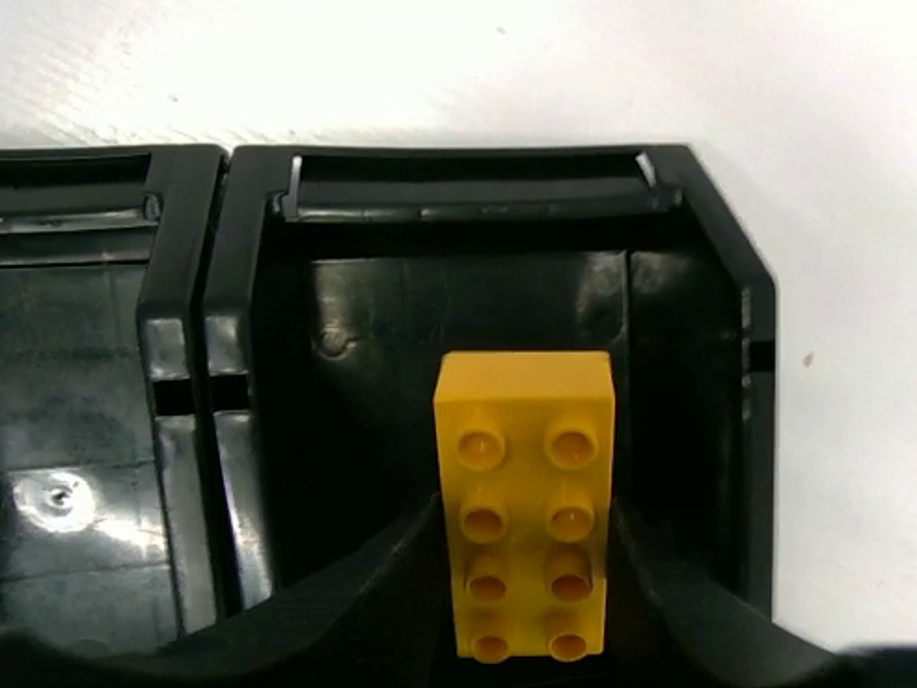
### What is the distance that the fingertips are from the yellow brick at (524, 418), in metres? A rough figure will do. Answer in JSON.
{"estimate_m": 0.03}

